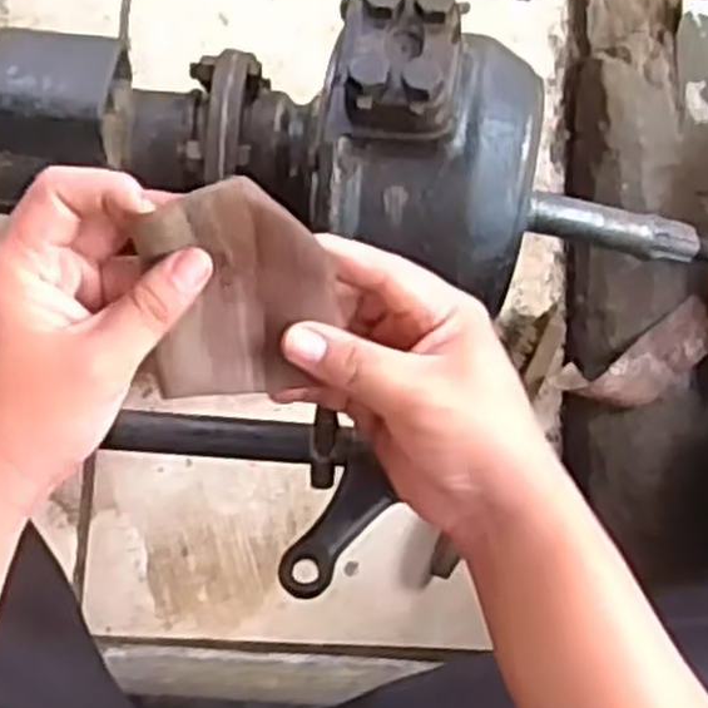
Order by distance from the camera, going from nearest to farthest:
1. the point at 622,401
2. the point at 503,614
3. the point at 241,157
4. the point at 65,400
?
the point at 65,400 → the point at 503,614 → the point at 241,157 → the point at 622,401

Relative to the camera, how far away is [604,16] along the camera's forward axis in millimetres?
899

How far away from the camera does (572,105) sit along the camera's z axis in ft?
2.91

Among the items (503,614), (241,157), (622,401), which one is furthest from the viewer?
(622,401)

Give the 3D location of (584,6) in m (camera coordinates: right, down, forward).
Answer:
(0.209, -0.312, 0.900)

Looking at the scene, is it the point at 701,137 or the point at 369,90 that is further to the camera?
the point at 701,137

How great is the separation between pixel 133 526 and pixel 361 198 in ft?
1.44

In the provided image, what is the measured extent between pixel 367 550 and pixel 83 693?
0.35 meters

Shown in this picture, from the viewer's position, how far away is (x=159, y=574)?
0.83 metres

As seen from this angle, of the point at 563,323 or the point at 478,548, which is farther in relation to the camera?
the point at 563,323

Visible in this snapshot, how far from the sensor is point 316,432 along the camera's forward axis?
0.52m

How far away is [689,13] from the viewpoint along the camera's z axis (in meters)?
0.89

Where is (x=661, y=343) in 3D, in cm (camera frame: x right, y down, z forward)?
(26.2, -0.8, 83.5)

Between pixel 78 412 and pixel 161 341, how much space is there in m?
0.04

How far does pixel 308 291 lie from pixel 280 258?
0.02m

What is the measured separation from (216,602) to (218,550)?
0.139 feet

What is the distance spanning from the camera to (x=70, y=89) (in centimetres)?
52.4

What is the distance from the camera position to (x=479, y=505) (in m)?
0.45

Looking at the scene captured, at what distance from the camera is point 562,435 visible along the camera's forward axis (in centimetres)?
84.1

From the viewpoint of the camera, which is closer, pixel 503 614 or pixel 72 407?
pixel 72 407

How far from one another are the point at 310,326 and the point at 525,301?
0.47m

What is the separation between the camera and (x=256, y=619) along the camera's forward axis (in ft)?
2.73

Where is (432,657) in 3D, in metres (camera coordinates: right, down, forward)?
(0.065, 0.247, 0.800)
